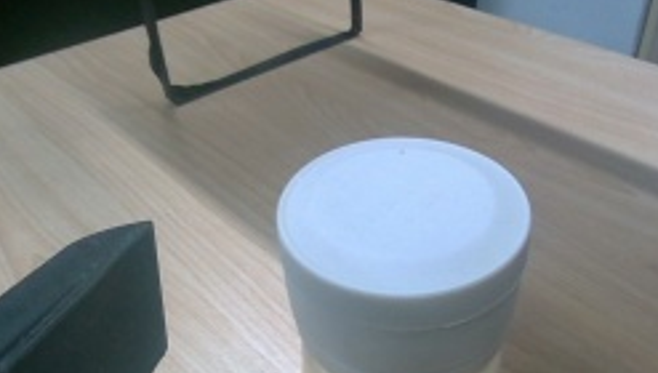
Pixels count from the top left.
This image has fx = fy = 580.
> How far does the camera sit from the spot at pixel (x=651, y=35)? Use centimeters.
Close to 158.1 cm.
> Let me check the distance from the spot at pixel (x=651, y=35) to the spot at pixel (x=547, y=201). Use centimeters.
They're about 142.0 cm apart.
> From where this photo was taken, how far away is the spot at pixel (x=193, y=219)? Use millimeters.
458 mm.
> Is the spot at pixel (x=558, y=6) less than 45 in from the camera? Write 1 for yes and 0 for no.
0
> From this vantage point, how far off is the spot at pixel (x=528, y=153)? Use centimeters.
I'd say 51.0 cm.
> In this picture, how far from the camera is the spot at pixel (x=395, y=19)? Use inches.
31.8 in.
